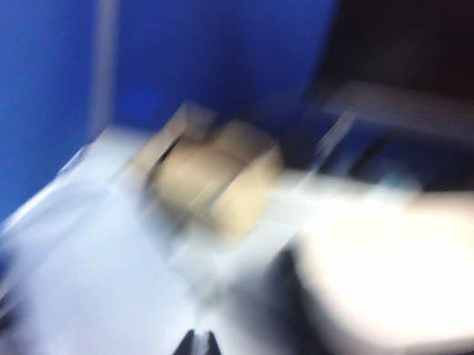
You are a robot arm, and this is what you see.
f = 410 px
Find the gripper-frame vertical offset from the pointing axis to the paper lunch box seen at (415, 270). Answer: down: 13.1 cm
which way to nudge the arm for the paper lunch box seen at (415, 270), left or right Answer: right
